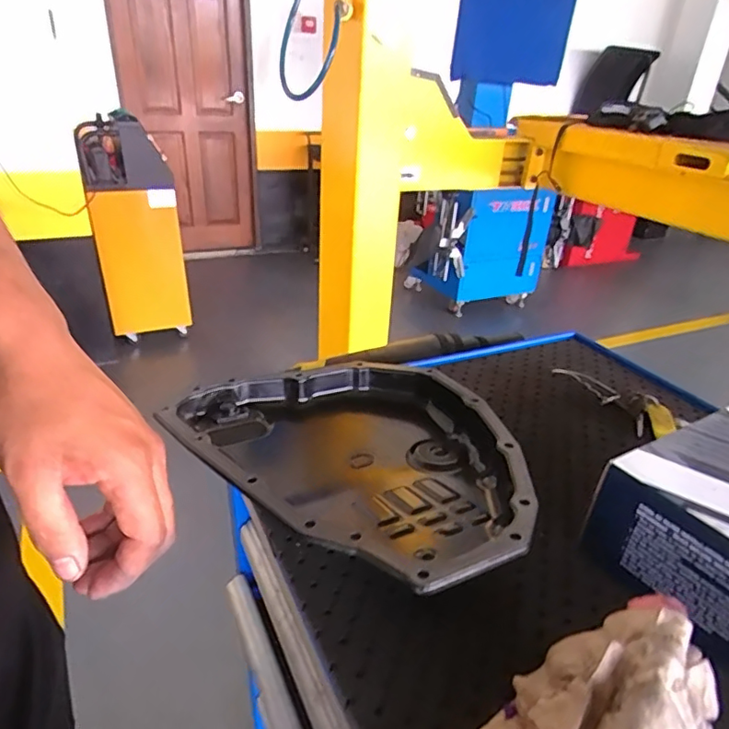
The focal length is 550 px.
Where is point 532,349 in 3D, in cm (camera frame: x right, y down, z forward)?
(20.7, -1.6, 68.2)

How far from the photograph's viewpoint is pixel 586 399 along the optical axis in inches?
22.50

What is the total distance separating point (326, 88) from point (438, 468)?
1.31m

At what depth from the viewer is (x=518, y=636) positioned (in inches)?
12.55

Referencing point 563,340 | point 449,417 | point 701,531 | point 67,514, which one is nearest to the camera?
point 67,514

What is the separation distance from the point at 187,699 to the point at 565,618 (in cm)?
117.1

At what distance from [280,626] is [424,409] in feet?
0.78

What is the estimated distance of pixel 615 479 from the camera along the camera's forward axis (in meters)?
0.34

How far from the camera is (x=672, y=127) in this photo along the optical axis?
1.43 metres

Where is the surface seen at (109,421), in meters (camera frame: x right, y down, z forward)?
(-0.134, 0.030, 0.285)

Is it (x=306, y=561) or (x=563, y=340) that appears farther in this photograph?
(x=563, y=340)

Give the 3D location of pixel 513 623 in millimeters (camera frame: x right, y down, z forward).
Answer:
(92, 160, 328)

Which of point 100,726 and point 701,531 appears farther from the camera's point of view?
point 100,726

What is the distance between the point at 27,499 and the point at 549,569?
12.54 inches

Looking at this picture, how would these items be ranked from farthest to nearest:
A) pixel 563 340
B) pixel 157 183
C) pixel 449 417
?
pixel 157 183 > pixel 563 340 > pixel 449 417

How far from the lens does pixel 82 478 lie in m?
0.28

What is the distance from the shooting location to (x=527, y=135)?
1.72 metres

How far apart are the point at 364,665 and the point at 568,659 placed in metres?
0.11

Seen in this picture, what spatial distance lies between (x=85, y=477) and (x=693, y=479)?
352 millimetres

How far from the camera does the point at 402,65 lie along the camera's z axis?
1346 millimetres

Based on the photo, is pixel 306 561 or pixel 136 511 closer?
pixel 136 511

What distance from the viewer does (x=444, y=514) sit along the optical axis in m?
0.38

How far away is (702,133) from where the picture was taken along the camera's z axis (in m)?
1.37
